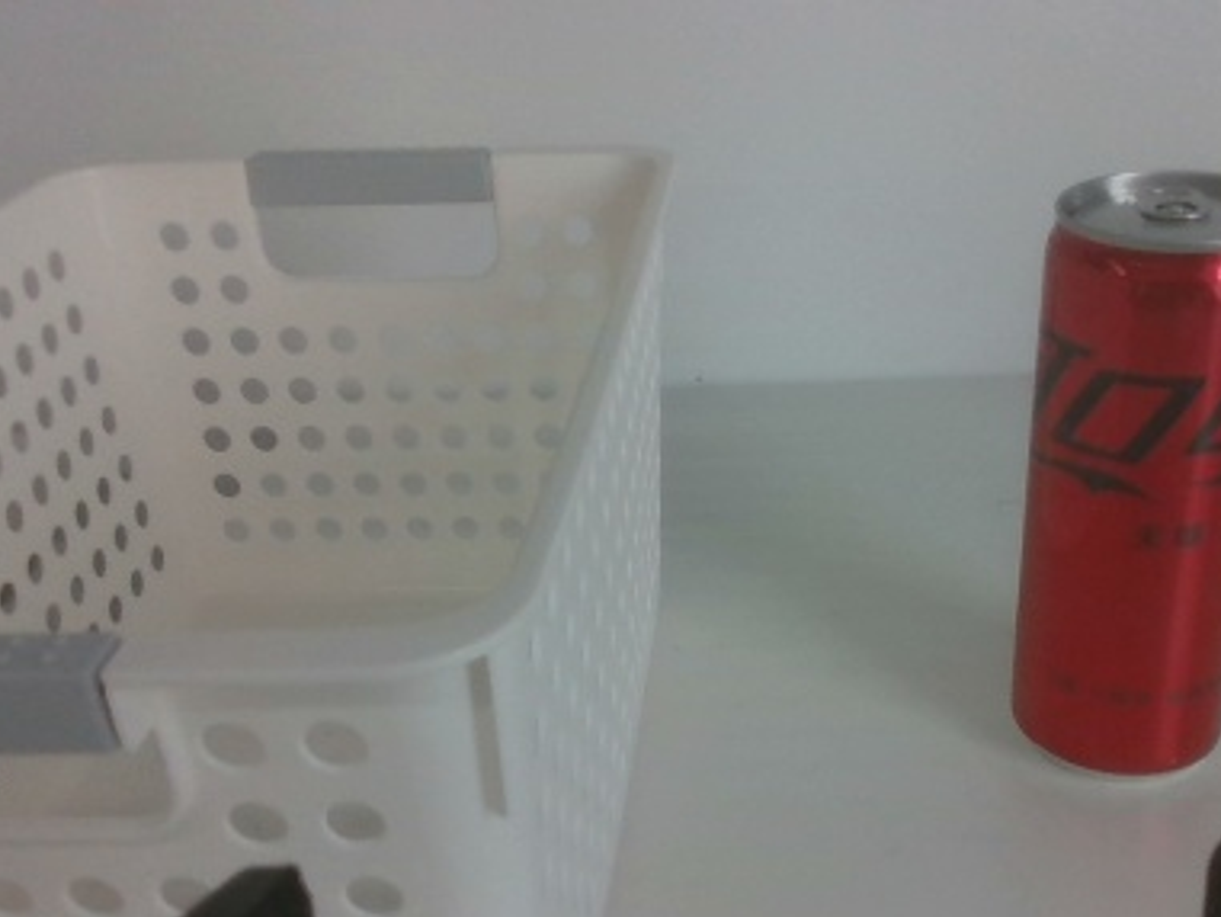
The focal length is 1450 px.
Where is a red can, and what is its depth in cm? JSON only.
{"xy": [1174, 242], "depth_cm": 29.6}
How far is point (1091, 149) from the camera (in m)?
0.583
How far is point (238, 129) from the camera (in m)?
0.568
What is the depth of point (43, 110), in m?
0.560
